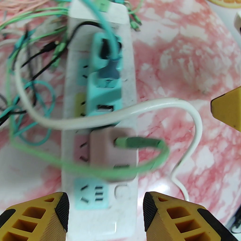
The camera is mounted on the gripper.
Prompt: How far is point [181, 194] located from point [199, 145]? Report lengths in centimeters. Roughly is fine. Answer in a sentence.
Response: Measured point to point, point [181, 194] and point [199, 145] are 8cm apart.

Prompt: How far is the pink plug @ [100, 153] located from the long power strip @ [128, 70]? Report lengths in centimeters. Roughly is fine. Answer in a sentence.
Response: Measured point to point, the pink plug @ [100, 153] and the long power strip @ [128, 70] are 11cm apart.

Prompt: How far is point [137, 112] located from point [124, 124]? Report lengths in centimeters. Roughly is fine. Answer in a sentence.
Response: Measured point to point, point [137, 112] and point [124, 124] are 7cm apart.

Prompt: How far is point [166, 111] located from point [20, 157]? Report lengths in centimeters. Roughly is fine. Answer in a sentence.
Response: Measured point to point, point [166, 111] and point [20, 157] are 20cm apart.

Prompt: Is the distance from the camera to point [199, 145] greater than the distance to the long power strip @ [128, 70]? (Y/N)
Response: Y.

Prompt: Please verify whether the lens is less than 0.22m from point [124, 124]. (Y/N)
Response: Y.

